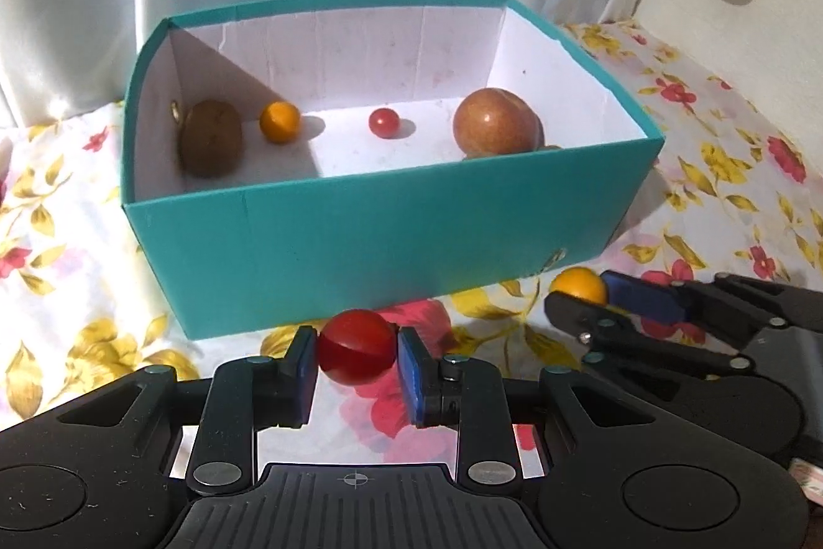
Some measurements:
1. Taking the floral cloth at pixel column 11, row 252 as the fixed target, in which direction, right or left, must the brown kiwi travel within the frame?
left
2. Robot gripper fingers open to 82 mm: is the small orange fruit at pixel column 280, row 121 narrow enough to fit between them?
yes
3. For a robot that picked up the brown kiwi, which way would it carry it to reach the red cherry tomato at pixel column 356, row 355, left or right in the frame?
right
